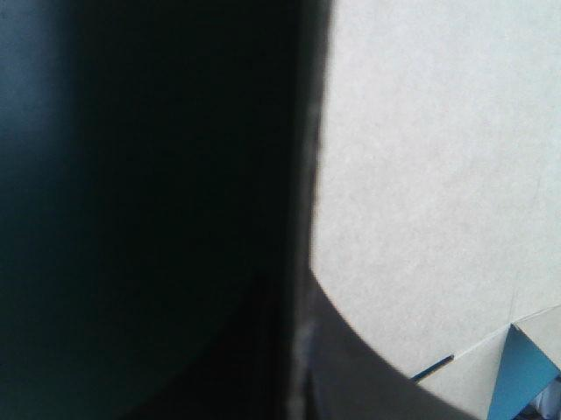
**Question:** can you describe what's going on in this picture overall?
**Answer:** it's a close-up view where something very dark and out of focus blocks the left half. to the right there's a plain, pale greyish surface, with a small angular patch of blue near the bottom right corner. it's hard to say what the dark thing is.

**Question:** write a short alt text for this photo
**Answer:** a blurry dark shape fills the left side, next to a pale surface with a bit of blue in the lower right corner.

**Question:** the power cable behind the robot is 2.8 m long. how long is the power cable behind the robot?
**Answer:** it's 2.8 m long.

**Question:** In this picture, how far from the camera is the point at pixel column 438, row 175 in centimetres? Return JSON.
**Answer:** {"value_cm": 20.4}

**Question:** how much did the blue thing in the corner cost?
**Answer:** i can't tell what it cost from a photo.

